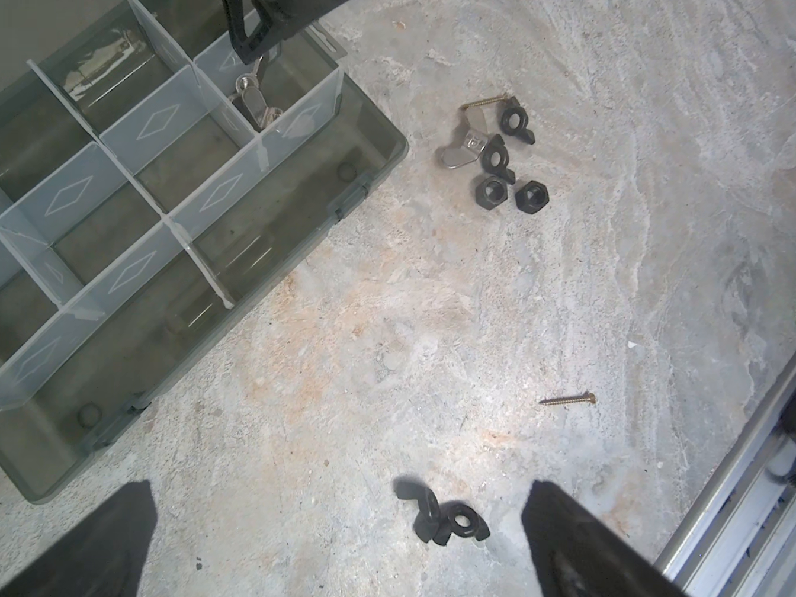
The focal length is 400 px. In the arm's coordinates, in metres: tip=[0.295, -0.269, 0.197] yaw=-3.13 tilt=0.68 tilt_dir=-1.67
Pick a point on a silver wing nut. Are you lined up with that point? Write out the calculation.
Silver wing nut: at (253, 104)
Going straight down, the gripper lands at: (311, 412)
Gap right in the image ~ -0.045 m
Gap up in the image ~ 0.204 m
Image right, in the arm's axes = (cos(yaw), sin(yaw)) = (cos(-3.13), sin(-3.13)) = (-1.000, -0.012)
Image up, in the arm's axes = (-sin(yaw), cos(yaw)) = (0.012, -1.000)
Move = gap right * image right + gap up * image up = -0.045 * (-1.000, -0.012) + 0.204 * (0.012, -1.000) = (0.047, -0.203) m
Target = tip + move = (0.295, -0.269) + (0.047, -0.203) = (0.342, -0.472) m
Length of the move = sqrt(0.047**2 + (-0.203)**2) = 0.208 m
Lined up (within 0.02 m)? 0.208 >= 0.02, so no
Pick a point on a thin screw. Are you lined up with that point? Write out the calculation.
Thin screw: at (484, 101)
Going straight down, the gripper lands at: (311, 412)
Gap right in the image ~ 0.140 m
Gap up in the image ~ 0.226 m
Image right, in the arm's axes = (cos(yaw), sin(yaw)) = (cos(-3.13), sin(-3.13)) = (-1.000, -0.012)
Image up, in the arm's axes = (-sin(yaw), cos(yaw)) = (0.012, -1.000)
Move = gap right * image right + gap up * image up = 0.140 * (-1.000, -0.012) + 0.226 * (0.012, -1.000) = (-0.137, -0.228) m
Target = tip + move = (0.295, -0.269) + (-0.137, -0.228) = (0.158, -0.497) m
Length of the move = sqrt((-0.137)**2 + (-0.228)**2) = 0.266 m
Lined up (within 0.02 m)? 0.266 >= 0.02, so no
